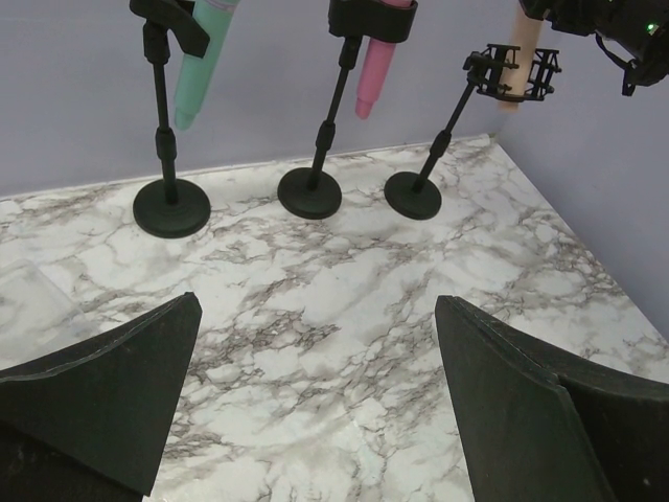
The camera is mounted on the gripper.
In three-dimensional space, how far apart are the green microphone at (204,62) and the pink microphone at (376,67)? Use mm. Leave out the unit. 212
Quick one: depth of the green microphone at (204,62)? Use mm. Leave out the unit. 410
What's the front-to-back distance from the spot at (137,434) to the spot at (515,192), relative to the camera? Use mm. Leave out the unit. 749
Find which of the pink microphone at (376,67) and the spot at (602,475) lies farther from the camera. pink microphone at (376,67)
